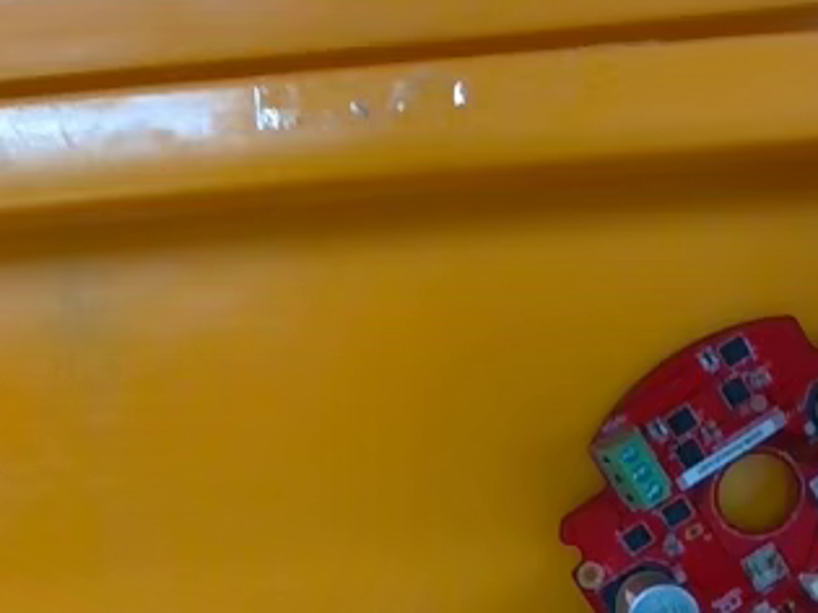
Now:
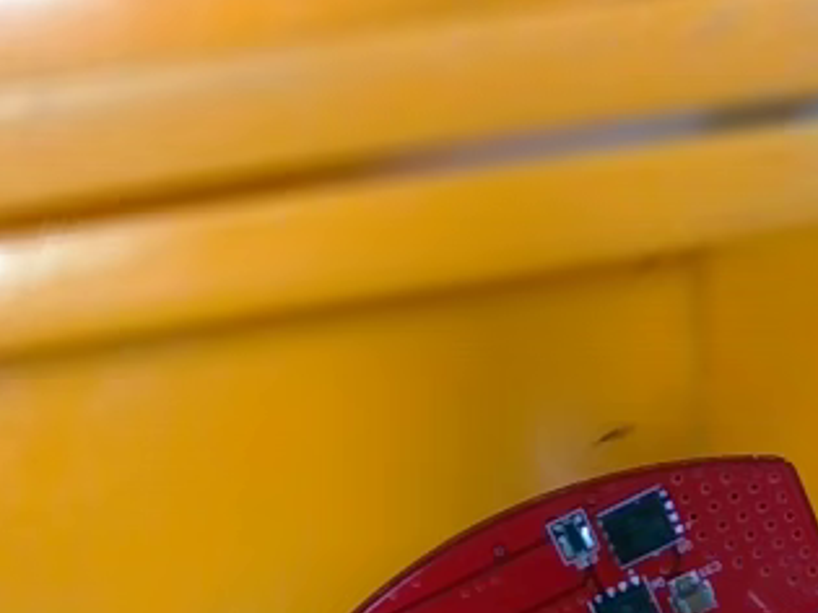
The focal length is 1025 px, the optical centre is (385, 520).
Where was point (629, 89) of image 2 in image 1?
out of view
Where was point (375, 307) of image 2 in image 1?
[797, 187]
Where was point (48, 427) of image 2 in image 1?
[478, 277]
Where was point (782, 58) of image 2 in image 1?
out of view
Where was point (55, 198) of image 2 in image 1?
out of view
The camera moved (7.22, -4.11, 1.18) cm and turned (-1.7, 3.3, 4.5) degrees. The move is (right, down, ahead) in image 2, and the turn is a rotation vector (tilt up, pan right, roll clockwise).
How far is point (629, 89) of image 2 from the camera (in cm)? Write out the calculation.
Match in image 1: out of view, so can't triangulate
Depth by eye ≈ 13.8 cm
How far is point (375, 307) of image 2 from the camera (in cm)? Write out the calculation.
Match in image 1: (797, 187)
Lens distortion: small
Without the rotation = (797, 187) rotated by (1.7, -3.3, -4.5) degrees = (706, 131)
Parallax in x = 706 - 375 = 331 px
Pixels from centre = 706 - 385 = 321 px
Depth = (focal length · move right - pixels from centre · move ahead) / parallax = (1025 · 7.22 - 321 · 1.18) / 331 = (7400.5 - 378.78) / 331 = 7021.72 / 331 = 21.2 cm
